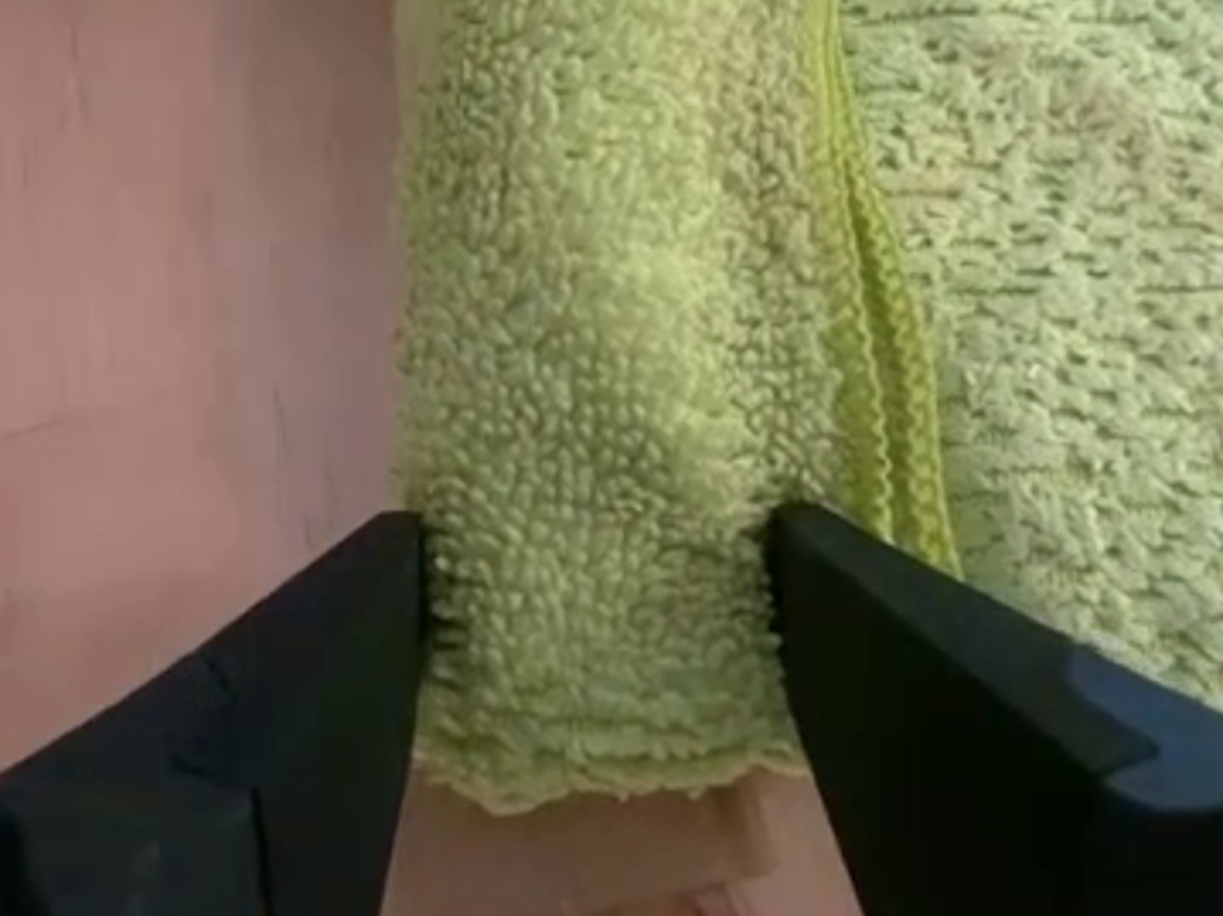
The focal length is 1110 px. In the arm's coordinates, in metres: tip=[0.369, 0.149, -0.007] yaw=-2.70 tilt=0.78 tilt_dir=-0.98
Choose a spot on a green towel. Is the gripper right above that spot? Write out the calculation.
Green towel: at (666, 352)
Going straight down, the gripper lands at: (602, 556)
Gap right in the image ≈ 0.007 m
Gap up in the image ≈ 0.018 m
Image right, in the arm's axes = (cos(yaw), sin(yaw)) = (cos(-2.70), sin(-2.70)) = (-0.904, -0.427)
Image up, in the arm's axes = (-sin(yaw), cos(yaw)) = (0.427, -0.904)
Move = gap right · image right + gap up · image up = 0.007 · (-0.904, -0.427) + 0.018 · (0.427, -0.904) = (0.001, -0.019) m
Goal = tip + move = (0.369, 0.149) + (0.001, -0.019) = (0.370, 0.130) m
Distance to move = √(0.001² + (-0.019)²) = 0.019 m
Lined up (within 0.02 m)? 0.019 < 0.02, so yes
